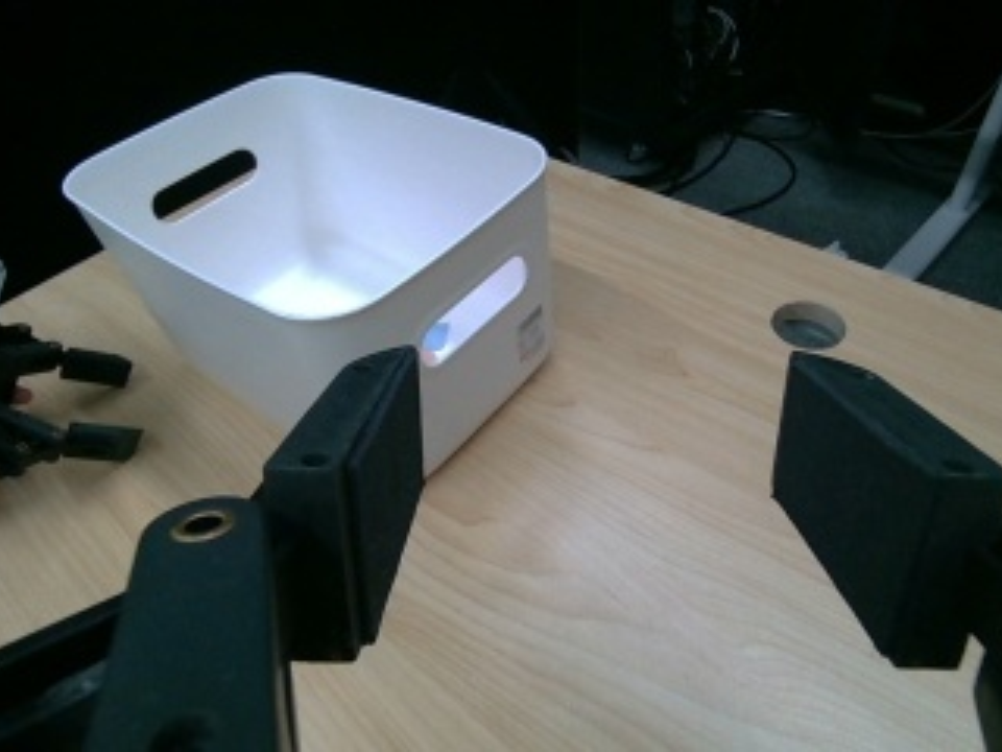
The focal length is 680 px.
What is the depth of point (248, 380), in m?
0.400
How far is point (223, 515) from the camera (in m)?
0.068
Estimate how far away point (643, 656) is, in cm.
32.6
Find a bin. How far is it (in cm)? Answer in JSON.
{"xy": [317, 236], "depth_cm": 55.3}
